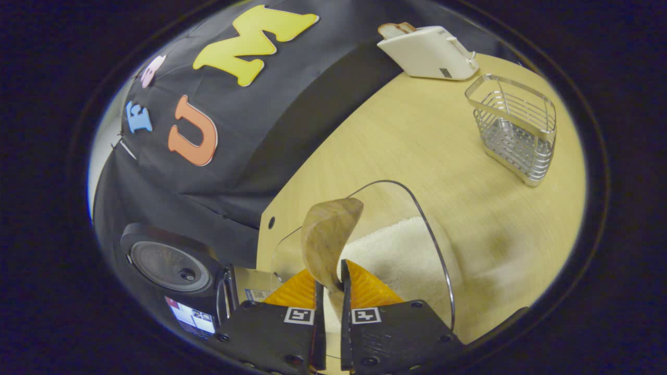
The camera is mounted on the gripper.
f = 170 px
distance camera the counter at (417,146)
The counter at (417,146) sits about 10.3 inches away.
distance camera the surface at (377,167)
The surface at (377,167) sits about 12.3 inches away.
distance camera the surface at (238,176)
The surface at (238,176) sits about 25.9 inches away.
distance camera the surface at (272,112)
The surface at (272,112) sits about 17.7 inches away.
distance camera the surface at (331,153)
The surface at (331,153) sits about 18.5 inches away.
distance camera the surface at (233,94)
The surface at (233,94) sits about 14.7 inches away.
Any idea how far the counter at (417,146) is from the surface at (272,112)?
It's about 17.3 inches.
